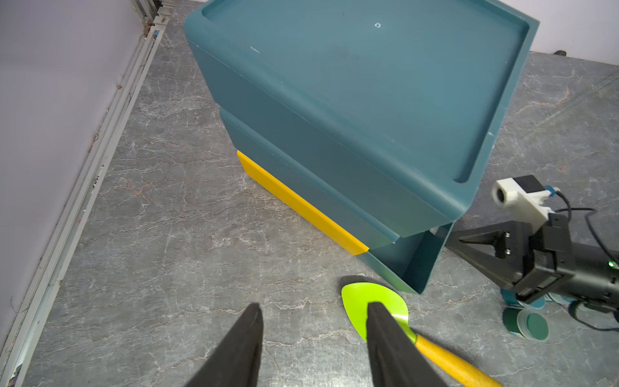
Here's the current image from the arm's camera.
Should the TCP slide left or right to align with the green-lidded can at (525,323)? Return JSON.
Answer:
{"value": "right"}
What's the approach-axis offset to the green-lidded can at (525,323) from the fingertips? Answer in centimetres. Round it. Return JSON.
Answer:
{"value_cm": 12}
